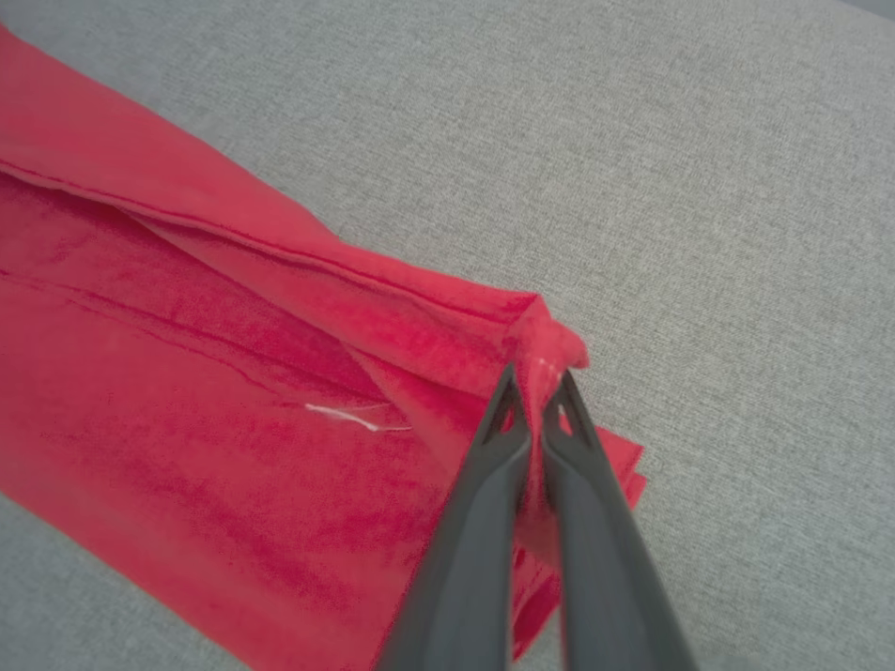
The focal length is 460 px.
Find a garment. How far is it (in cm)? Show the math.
Position in the image: (154, 389)
Edge pixels: (101, 559), (291, 200)
Size in pixels = √((291 - 101)² + (559 - 200)²) = 406 px
True size ≈ 15.0 cm
Distance from the camera = focal length × true size / size in pixels = 460 × 15.0 / 406 = 17.0 cm
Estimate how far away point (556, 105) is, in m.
0.21
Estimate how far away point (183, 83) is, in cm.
20.9
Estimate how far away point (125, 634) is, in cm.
15.9
